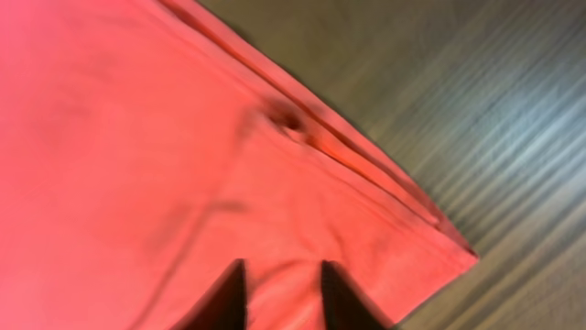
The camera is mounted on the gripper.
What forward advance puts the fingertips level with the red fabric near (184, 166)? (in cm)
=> 10.0 centimetres
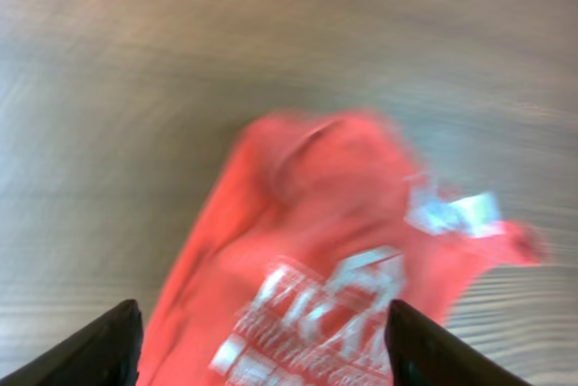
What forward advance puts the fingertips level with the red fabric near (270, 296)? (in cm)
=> 7.6 centimetres
